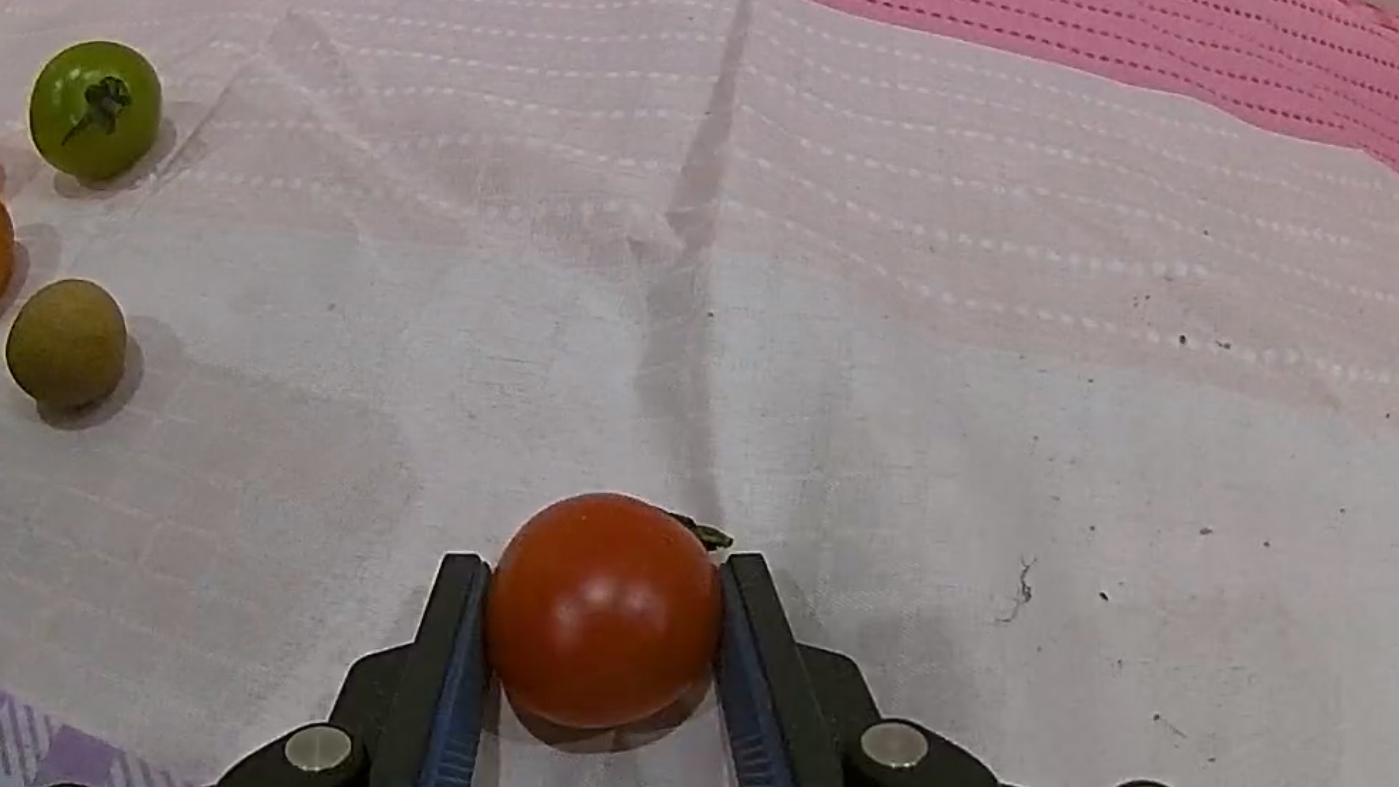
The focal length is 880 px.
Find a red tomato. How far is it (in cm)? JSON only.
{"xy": [601, 598], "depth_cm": 10.4}
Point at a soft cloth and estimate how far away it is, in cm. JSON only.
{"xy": [1153, 348], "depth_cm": 16.0}
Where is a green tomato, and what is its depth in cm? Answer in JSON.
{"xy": [95, 105], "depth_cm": 18.2}
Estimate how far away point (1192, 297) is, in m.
0.171
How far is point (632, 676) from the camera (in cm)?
10.3
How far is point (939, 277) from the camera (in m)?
0.172
